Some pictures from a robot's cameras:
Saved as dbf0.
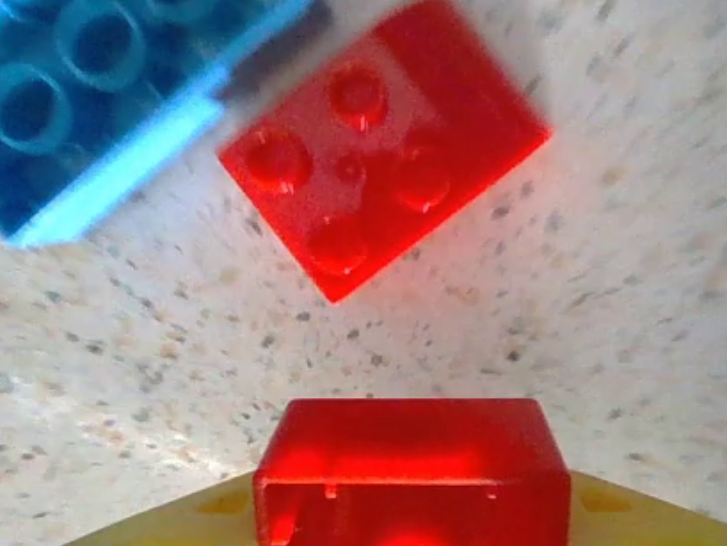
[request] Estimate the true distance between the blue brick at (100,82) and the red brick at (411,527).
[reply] 81 mm
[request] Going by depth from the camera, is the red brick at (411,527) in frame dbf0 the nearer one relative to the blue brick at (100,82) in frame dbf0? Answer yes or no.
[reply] yes
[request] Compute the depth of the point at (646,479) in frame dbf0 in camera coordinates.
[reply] 129 mm
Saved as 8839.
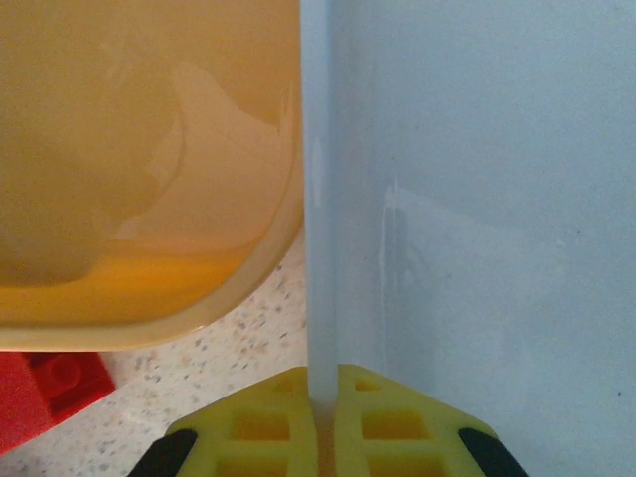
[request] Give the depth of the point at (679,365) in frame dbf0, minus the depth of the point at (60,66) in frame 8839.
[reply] -26 mm
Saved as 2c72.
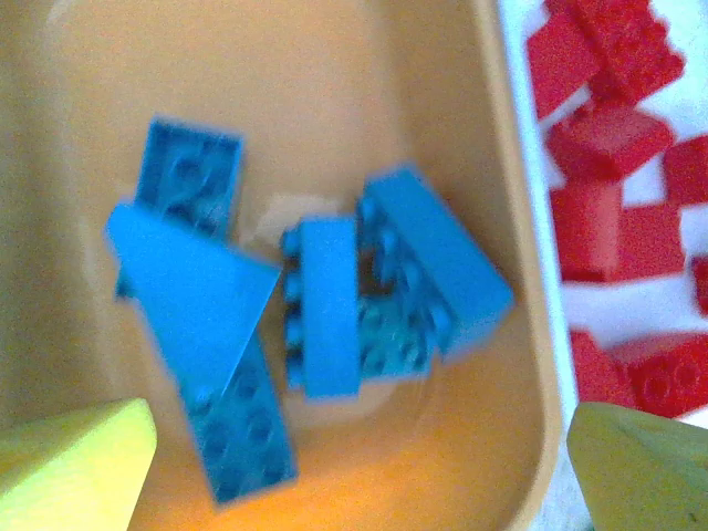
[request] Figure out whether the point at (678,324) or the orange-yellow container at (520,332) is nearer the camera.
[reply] the orange-yellow container at (520,332)
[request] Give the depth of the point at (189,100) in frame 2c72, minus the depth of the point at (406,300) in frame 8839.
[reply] 30 mm
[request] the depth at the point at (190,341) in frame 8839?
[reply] 153 mm
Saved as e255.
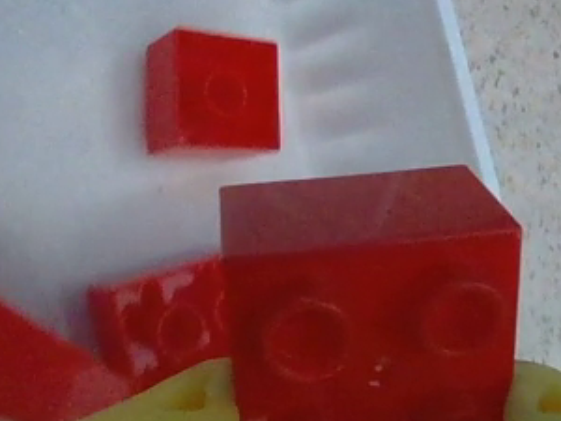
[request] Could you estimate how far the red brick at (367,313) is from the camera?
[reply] 77 mm
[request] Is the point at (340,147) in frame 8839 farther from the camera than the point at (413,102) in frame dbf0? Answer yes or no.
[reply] yes
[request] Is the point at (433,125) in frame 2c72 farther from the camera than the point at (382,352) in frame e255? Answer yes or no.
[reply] yes
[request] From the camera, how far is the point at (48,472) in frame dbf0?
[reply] 142 mm
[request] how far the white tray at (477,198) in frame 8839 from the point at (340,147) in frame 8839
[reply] 52 mm
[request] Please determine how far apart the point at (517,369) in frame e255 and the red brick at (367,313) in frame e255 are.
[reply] 21 mm
